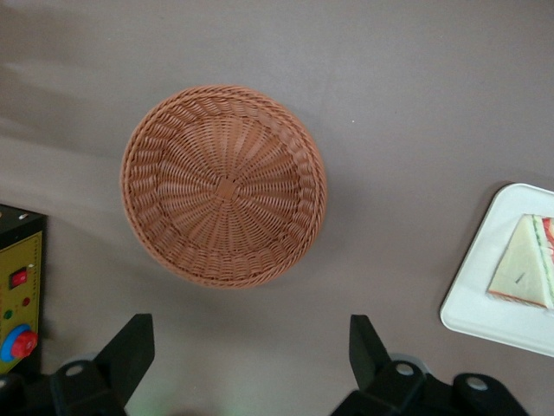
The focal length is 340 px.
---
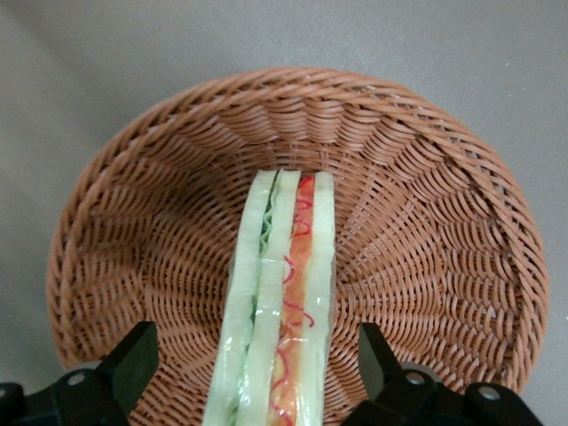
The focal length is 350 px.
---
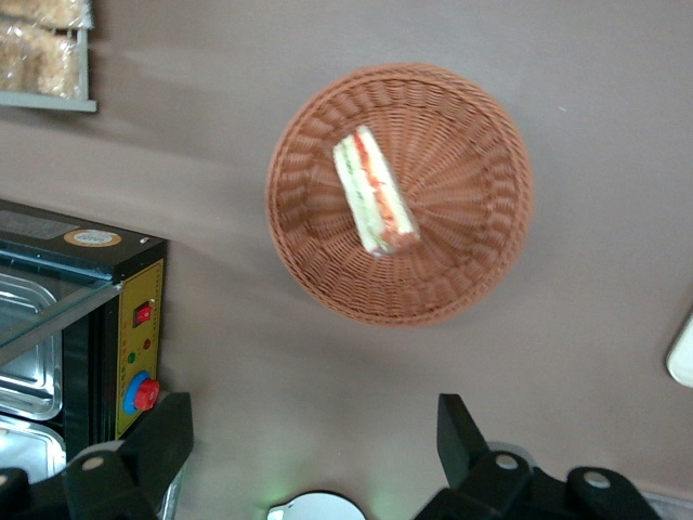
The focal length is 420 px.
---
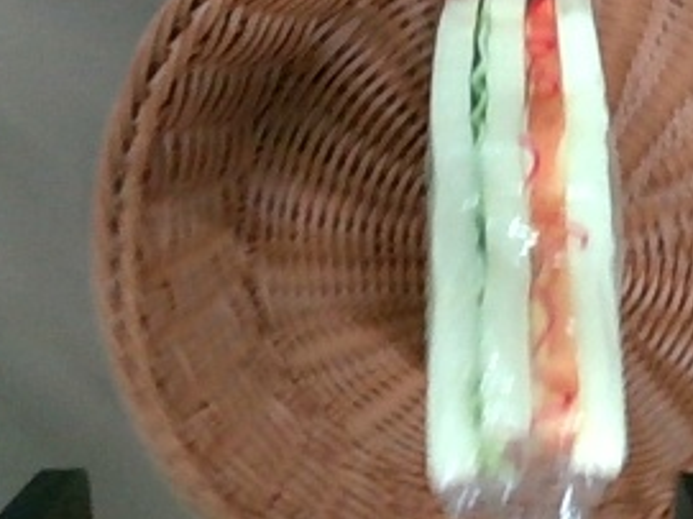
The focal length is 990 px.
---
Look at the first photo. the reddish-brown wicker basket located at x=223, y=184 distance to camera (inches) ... 20.0
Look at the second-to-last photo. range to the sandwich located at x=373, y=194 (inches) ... 16.7
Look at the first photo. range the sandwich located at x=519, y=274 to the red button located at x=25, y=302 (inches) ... 30.4
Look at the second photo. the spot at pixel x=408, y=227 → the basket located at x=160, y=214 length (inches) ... 6.5
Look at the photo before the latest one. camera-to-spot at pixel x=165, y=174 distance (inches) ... 21.2
